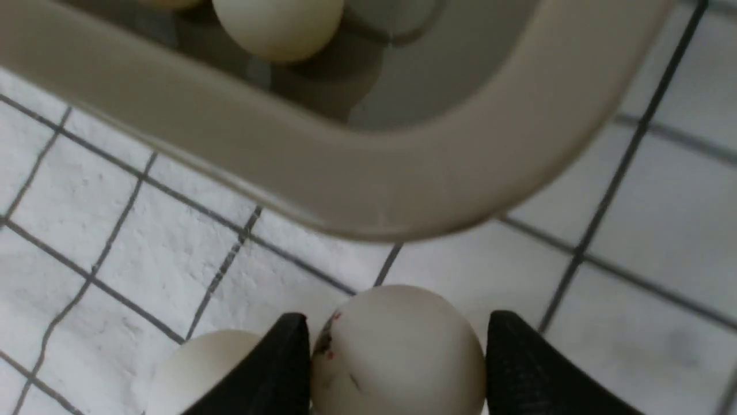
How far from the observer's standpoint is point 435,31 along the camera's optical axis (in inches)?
6.25

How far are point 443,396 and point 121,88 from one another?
0.077 meters

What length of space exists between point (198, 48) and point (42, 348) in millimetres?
117

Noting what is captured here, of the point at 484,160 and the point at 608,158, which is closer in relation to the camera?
the point at 484,160

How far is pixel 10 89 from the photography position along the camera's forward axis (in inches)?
8.36

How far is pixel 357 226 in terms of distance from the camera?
68 millimetres

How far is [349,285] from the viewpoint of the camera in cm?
15.9

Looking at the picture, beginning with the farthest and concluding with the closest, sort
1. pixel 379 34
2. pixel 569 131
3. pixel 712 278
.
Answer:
1. pixel 379 34
2. pixel 712 278
3. pixel 569 131

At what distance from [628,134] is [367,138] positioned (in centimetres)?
10.7

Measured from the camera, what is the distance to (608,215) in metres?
0.145

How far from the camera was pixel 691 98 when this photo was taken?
0.479 ft

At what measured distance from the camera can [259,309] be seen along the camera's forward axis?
164mm

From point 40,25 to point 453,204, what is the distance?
7.9 cm

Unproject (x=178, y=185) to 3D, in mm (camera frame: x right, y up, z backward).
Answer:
(-70, 11, -181)

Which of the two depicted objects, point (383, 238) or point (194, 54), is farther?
point (194, 54)

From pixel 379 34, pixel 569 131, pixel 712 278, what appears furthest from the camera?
pixel 379 34

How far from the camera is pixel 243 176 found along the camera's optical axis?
0.242 feet

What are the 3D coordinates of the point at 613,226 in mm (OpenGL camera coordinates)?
(64, -3, -144)

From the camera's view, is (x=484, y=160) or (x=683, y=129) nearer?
(x=484, y=160)

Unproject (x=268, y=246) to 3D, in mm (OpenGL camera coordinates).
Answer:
(-36, -9, -168)

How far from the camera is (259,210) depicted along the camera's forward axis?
0.563 feet

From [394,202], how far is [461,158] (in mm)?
10

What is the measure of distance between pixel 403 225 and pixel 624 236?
0.099m
